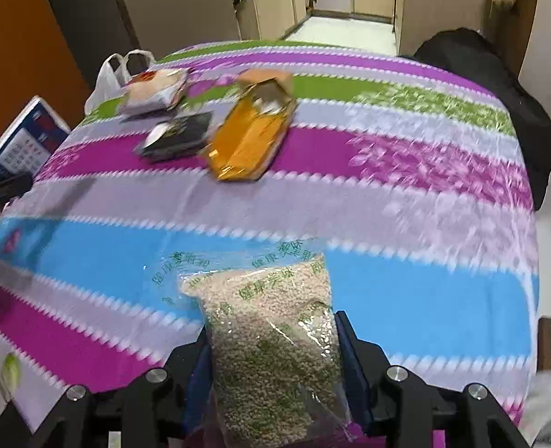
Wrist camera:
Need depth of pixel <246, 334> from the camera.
Estimated at 94 mm.
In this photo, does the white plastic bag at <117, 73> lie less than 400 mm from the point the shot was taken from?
no
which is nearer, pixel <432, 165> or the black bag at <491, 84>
Pretty sure it's pixel <432, 165>.
